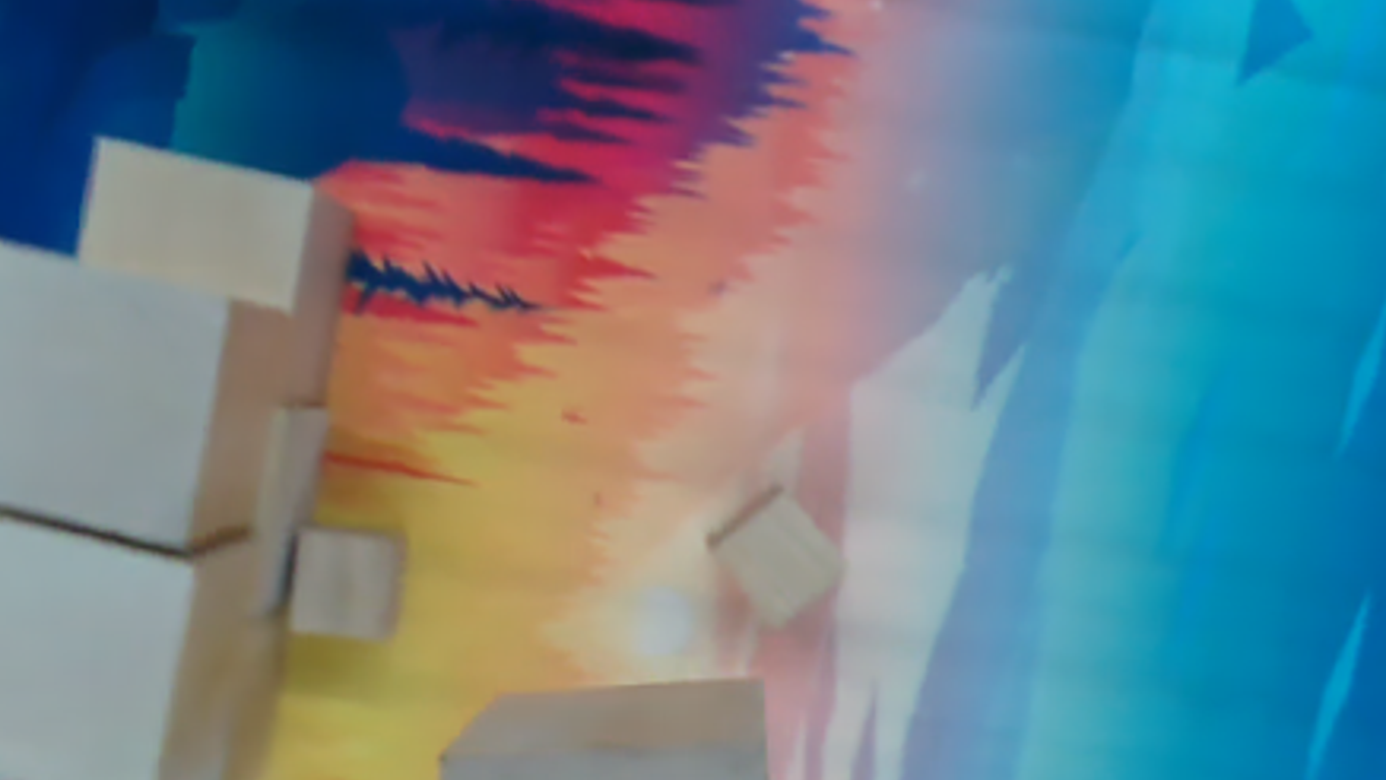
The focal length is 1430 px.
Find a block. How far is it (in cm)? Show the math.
Location: (115, 394)
Endpoints: (79, 528), (139, 281)
Apparent span = sqrt((139 - 79)**2 + (528 - 281)**2) = 254 px
Actual span ~ 5.9 cm
Distance = focal length * actual span / apparent span = 1430 * 5.9 / 254 = 33.2 cm
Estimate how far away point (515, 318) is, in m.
0.452
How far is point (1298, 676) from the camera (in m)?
0.459
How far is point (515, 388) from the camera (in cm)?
45.4
